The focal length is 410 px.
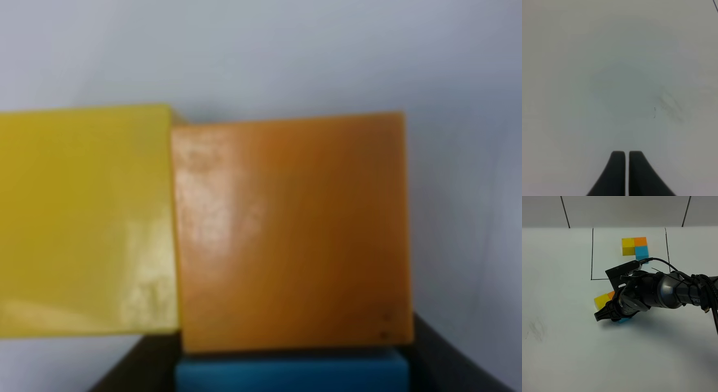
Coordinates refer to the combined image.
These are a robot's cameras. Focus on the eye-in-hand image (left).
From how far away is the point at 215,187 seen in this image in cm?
8.3

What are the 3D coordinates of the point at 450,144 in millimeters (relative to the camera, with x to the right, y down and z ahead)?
(61, -12, 131)

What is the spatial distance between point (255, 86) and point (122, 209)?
0.222ft

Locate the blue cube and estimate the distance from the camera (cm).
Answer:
(290,370), 8.4 cm

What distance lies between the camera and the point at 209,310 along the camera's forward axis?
8.3cm

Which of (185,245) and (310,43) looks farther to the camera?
(310,43)

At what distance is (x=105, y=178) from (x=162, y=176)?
1.2cm

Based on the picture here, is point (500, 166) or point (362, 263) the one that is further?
point (500, 166)

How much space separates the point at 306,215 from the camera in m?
0.08

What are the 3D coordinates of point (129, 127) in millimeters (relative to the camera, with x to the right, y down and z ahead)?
(-27, -11, 85)

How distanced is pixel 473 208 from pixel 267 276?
0.08 metres

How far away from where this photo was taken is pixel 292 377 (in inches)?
3.30

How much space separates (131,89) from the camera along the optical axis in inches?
5.38

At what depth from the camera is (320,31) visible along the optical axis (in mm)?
135

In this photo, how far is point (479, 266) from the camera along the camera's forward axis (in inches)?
5.07

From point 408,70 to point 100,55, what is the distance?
102 millimetres

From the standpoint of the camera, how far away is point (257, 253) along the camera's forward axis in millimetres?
83
